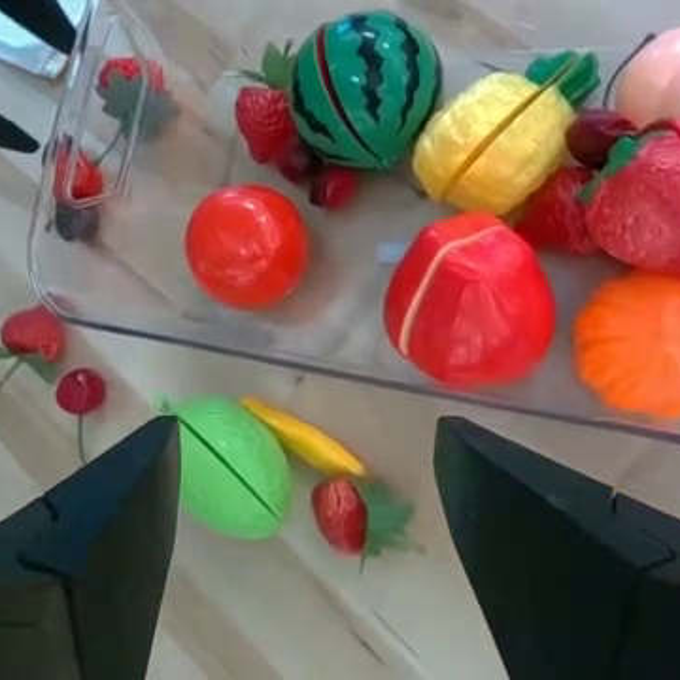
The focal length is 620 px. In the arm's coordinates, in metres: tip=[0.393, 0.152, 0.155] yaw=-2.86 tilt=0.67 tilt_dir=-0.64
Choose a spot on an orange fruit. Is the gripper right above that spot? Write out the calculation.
Orange fruit: at (662, 340)
Going straight down, the gripper lands at: (462, 441)
Offset right in the image ≈ 0.070 m
Offset up in the image ≈ 0.032 m
Image right, in the arm's axes = (cos(yaw), sin(yaw)) = (cos(-2.86), sin(-2.86)) = (-0.961, -0.278)
Image up, in the arm's axes = (-sin(yaw), cos(yaw)) = (0.278, -0.961)
Move = offset right * image right + offset up * image up = 0.070 * (-0.961, -0.278) + 0.032 * (0.278, -0.961) = (-0.058, -0.050) m
New position = tip + move = (0.393, 0.152) + (-0.058, -0.050) = (0.335, 0.102) m
Distance to move = sqrt((-0.058)^2 + (-0.050)^2) = 0.077 m
Lined up (within 0.02 m)? 0.077 >= 0.02, so no
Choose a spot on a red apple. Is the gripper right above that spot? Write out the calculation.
Red apple: at (469, 293)
Going straight down, the gripper lands at: (462, 441)
Offset right in the image ≈ 0.013 m
Offset up in the image ≈ 0.049 m
Image right, in the arm's axes = (cos(yaw), sin(yaw)) = (cos(-2.86), sin(-2.86)) = (-0.961, -0.278)
Image up, in the arm's axes = (-sin(yaw), cos(yaw)) = (0.278, -0.961)
Move = offset right * image right + offset up * image up = 0.013 * (-0.961, -0.278) + 0.049 * (0.278, -0.961) = (0.001, -0.051) m
New position = tip + move = (0.393, 0.152) + (0.001, -0.051) = (0.394, 0.101) m
Distance to move = sqrt(0.001^2 + (-0.051)^2) = 0.051 m
Lined up (within 0.02 m)? 0.051 >= 0.02, so no
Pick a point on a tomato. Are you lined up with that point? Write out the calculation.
Tomato: at (244, 246)
Going straight down, the gripper lands at: (462, 441)
Offset right in the image ≈ -0.077 m
Offset up in the image ≈ 0.080 m
Image right, in the arm's axes = (cos(yaw), sin(yaw)) = (cos(-2.86), sin(-2.86)) = (-0.961, -0.278)
Image up, in the arm's axes = (-sin(yaw), cos(yaw)) = (0.278, -0.961)
Move = offset right * image right + offset up * image up = -0.077 * (-0.961, -0.278) + 0.080 * (0.278, -0.961) = (0.096, -0.055) m
New position = tip + move = (0.393, 0.152) + (0.096, -0.055) = (0.489, 0.097) m
Distance to move = sqrt(0.096^2 + (-0.055)^2) = 0.111 m
Lined up (within 0.02 m)? 0.111 >= 0.02, so no
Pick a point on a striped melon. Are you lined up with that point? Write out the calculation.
Striped melon: at (367, 68)
Going straight down, the gripper lands at: (462, 441)
Offset right in the image ≈ -0.022 m
Offset up in the image ≈ 0.144 m
Image right, in the arm's axes = (cos(yaw), sin(yaw)) = (cos(-2.86), sin(-2.86)) = (-0.961, -0.278)
Image up, in the arm's axes = (-sin(yaw), cos(yaw)) = (0.278, -0.961)
Move = offset right * image right + offset up * image up = -0.022 * (-0.961, -0.278) + 0.144 * (0.278, -0.961) = (0.061, -0.132) m
New position = tip + move = (0.393, 0.152) + (0.061, -0.132) = (0.454, 0.020) m
Distance to move = sqrt(0.061^2 + (-0.132)^2) = 0.145 m
Lined up (within 0.02 m)? 0.145 >= 0.02, so no
